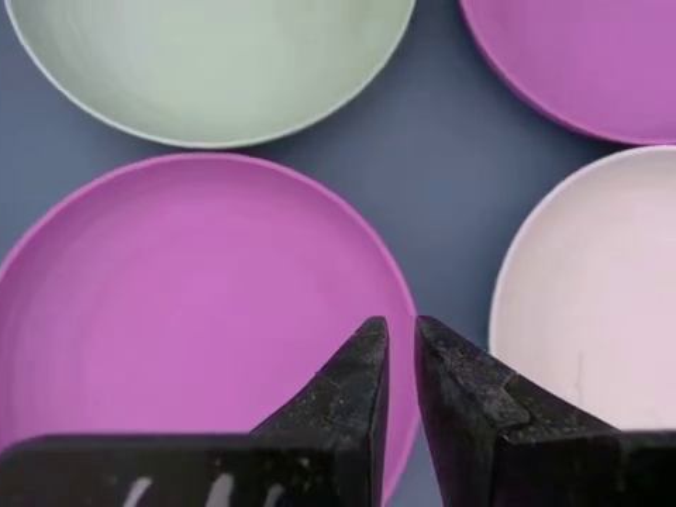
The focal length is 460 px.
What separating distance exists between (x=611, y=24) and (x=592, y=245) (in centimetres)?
12.5

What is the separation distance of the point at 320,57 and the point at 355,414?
211 mm

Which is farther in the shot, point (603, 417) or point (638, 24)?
point (638, 24)

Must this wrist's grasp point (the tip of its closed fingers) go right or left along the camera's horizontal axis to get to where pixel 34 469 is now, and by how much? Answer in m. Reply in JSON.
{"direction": "left", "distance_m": 0.040}

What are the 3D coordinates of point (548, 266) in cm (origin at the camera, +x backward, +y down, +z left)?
(-22.1, 0.7, -10.5)

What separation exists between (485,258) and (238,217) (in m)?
0.125

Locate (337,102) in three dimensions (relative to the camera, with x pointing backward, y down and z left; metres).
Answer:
(-0.217, -0.072, 0.000)

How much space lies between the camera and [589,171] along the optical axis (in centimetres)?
21.3

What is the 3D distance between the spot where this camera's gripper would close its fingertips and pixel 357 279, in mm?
113

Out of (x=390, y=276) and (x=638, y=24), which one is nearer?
(x=390, y=276)

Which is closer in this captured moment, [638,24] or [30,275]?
[30,275]

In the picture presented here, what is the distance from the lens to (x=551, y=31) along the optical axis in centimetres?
24.0

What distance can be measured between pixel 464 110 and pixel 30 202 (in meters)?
0.223

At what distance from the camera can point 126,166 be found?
0.213m

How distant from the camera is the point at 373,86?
0.786 ft

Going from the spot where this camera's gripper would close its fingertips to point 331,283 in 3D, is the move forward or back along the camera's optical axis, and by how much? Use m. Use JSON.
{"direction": "forward", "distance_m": 0.116}

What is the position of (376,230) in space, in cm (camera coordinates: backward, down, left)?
(-23.1, -1.2, -2.0)

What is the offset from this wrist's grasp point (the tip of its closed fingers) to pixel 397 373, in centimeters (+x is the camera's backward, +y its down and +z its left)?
(-10.0, 3.5, -1.1)

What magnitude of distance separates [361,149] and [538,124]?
0.317ft

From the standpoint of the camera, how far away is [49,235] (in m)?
0.213

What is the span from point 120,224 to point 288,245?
0.080m

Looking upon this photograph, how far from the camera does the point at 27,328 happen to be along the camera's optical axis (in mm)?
214

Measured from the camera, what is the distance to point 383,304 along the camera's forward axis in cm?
21.5

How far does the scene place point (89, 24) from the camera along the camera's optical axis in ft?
0.759

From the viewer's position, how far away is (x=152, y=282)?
0.224 m
